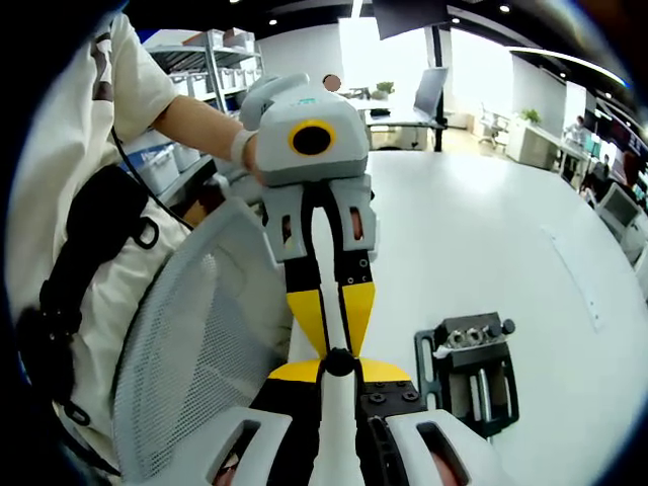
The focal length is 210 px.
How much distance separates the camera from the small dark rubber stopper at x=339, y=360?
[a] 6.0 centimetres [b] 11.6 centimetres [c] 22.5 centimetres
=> [b] 11.6 centimetres
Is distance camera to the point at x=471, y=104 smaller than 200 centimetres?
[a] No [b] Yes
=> [a] No
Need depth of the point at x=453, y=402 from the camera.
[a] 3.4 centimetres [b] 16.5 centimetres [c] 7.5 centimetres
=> [b] 16.5 centimetres
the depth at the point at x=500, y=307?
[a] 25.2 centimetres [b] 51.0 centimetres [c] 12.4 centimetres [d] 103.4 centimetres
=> [a] 25.2 centimetres
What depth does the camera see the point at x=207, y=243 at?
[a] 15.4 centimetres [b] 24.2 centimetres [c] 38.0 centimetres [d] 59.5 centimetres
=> [b] 24.2 centimetres
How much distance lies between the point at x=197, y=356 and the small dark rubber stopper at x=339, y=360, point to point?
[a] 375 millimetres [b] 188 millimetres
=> [b] 188 millimetres
